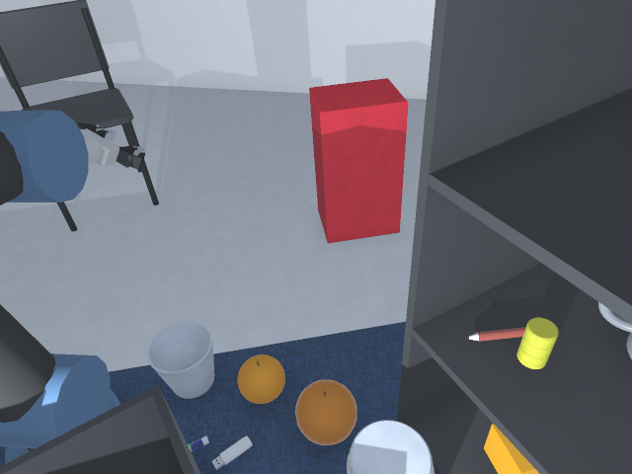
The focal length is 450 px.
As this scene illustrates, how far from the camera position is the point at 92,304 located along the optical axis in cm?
170.3

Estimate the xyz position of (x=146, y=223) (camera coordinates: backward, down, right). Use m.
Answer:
(-2.093, -0.062, -0.784)

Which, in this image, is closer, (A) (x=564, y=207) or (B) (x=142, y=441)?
(A) (x=564, y=207)

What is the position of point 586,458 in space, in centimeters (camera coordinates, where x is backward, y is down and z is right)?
(-36.6, 18.0, 21.9)

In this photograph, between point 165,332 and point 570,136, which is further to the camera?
point 165,332

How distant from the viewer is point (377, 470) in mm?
417

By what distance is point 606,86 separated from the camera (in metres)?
0.417

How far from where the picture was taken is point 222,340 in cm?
153.2

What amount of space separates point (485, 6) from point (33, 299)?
1921mm

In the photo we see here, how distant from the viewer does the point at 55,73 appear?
2055 mm

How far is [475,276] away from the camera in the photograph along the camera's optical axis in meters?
0.486

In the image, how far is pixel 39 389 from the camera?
49.7 cm

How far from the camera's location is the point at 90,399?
21.96 inches

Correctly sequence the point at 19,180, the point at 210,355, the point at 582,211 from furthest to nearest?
the point at 210,355 → the point at 19,180 → the point at 582,211

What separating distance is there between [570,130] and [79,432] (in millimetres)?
544

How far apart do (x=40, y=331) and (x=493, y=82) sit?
1.753 metres

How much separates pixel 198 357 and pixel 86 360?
18.3 centimetres
